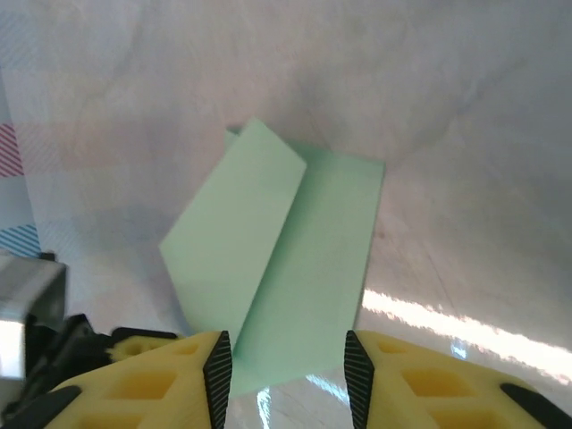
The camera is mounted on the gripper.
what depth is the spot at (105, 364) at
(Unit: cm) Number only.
19.2
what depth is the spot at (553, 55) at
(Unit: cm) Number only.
8.8
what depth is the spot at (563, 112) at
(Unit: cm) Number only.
8.9
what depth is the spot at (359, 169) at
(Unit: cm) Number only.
13.4
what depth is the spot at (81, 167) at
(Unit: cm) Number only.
35.8
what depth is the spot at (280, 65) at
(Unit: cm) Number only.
15.0
